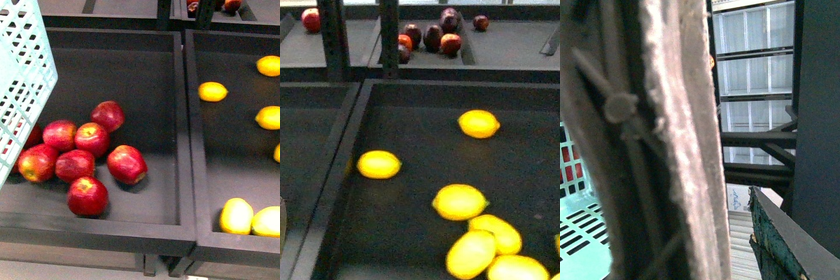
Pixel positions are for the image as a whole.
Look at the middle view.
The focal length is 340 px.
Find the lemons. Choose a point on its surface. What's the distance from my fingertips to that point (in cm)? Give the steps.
Where the fingertips would meet: at (423, 211), depth ≈ 10.0 cm
Lemons: at (460, 202), depth ≈ 58.7 cm
Forward = object depth − fingertip depth = 58.7 − 10.0 = 48.7 cm
Right of the fingertips ≈ 10.1 cm
Down from the fingertips ≈ 9.3 cm
Distance = √(forward² + right² + down²) = √(48.7² + 10.1² + 9.3²) = 50.6 cm
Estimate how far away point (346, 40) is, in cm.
91.5
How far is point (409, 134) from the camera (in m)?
0.85
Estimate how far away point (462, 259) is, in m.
0.49
